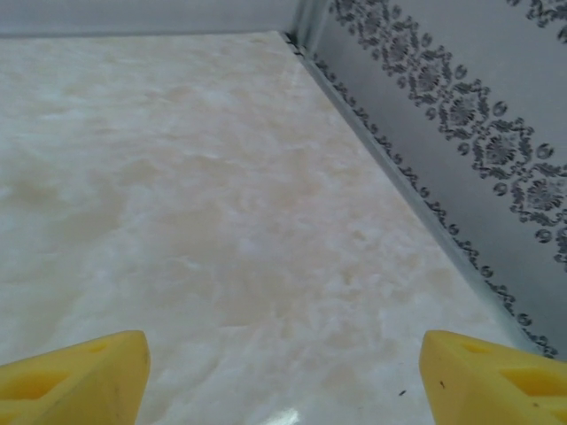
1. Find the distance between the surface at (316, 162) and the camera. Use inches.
Roughly 15.1 in.
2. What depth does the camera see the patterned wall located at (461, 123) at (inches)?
Roughly 15.2 in.
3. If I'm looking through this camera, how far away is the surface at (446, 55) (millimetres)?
Roughly 380 mm.
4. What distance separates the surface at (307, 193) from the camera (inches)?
Roughly 14.0 in.
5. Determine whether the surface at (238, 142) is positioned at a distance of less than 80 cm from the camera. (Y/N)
Y.
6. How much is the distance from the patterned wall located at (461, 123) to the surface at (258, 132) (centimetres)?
Roughly 22.6 cm.
